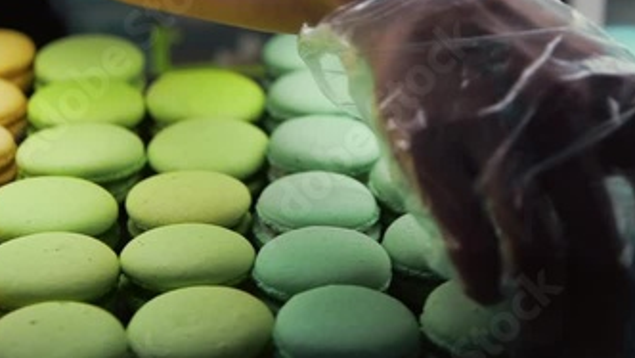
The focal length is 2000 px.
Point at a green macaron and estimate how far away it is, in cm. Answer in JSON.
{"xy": [345, 324], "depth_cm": 64.9}
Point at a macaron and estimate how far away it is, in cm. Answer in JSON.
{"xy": [48, 270], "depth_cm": 67.8}
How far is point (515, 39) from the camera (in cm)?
61.2
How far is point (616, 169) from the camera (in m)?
0.606
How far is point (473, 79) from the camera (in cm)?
60.6
